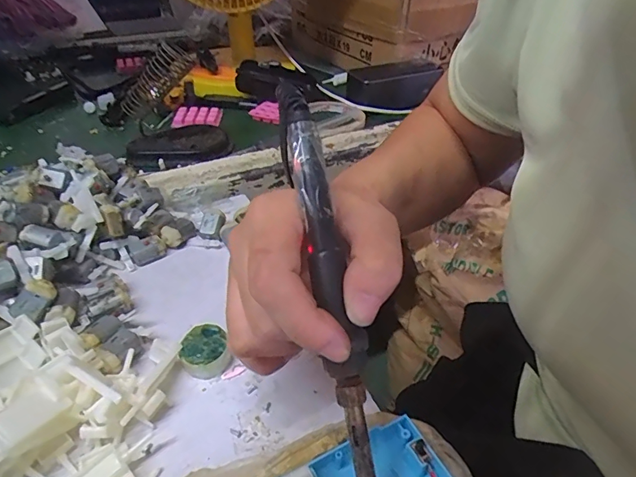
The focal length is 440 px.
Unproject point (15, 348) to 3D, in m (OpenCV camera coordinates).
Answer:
(-0.190, 0.069, 0.279)

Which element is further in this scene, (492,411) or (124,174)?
(124,174)

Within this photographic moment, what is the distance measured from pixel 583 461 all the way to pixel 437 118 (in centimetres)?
27.0

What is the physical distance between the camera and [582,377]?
0.695ft

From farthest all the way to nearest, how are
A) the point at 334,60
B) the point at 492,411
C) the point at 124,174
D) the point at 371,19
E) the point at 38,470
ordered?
the point at 334,60, the point at 371,19, the point at 124,174, the point at 492,411, the point at 38,470

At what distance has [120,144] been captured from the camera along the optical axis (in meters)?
0.59

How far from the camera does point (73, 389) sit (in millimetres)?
252

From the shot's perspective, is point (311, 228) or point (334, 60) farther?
point (334, 60)

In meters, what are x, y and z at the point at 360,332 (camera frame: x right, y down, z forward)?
(0.018, 0.040, 0.191)

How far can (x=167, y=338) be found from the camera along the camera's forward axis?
317 mm

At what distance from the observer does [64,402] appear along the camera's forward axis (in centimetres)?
24.4

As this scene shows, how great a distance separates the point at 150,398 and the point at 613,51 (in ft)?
0.97

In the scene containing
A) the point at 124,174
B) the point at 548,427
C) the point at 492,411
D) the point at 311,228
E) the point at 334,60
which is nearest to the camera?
the point at 311,228

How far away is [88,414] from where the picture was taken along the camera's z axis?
0.24m

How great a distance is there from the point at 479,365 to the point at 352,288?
22.2 cm

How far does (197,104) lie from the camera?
0.61 meters

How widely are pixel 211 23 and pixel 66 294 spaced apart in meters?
0.72

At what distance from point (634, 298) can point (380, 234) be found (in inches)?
4.25

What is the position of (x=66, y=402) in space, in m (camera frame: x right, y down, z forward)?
(-0.139, 0.090, 0.245)

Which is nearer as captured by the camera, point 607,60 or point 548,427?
point 607,60

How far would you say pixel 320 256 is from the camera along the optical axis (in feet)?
0.64

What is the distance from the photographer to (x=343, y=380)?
189mm
